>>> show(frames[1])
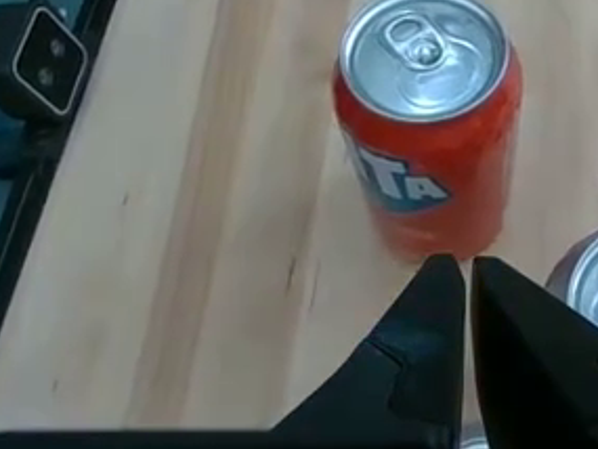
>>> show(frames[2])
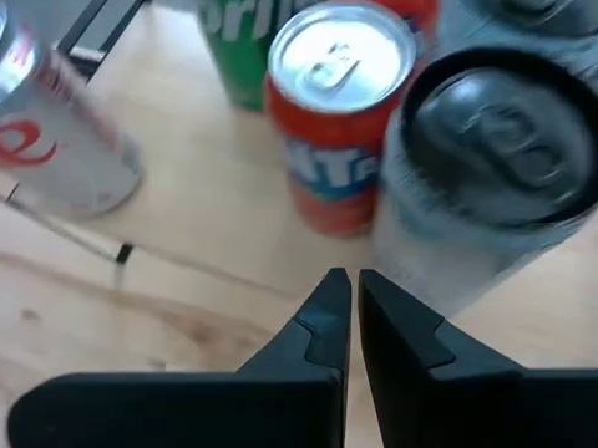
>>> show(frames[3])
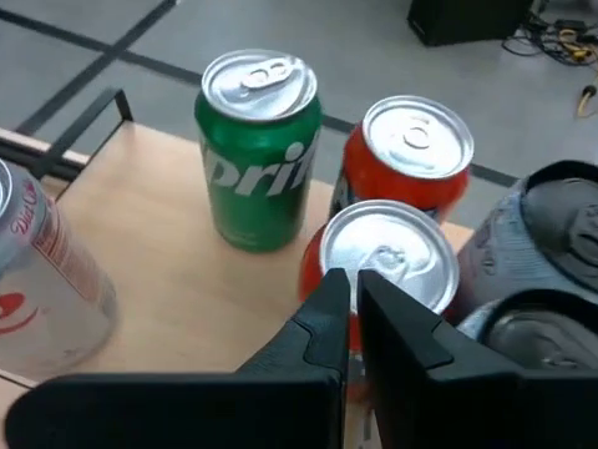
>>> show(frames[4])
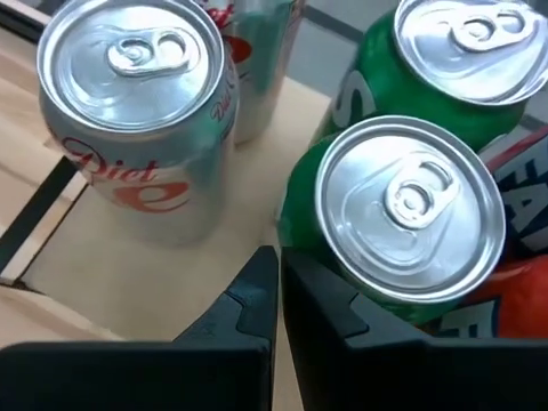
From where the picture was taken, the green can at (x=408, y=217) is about 4 inches away.
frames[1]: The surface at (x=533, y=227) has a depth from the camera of 12 inches.
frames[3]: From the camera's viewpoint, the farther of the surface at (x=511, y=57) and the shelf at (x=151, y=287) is the surface at (x=511, y=57).
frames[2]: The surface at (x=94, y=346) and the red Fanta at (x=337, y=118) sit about 14 inches from each other.
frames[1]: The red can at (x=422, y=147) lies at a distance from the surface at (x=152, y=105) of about 8 inches.
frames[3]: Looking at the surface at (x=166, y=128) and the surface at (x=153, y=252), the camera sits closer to the surface at (x=153, y=252).
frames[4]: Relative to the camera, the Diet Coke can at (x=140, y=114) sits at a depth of 4 inches.
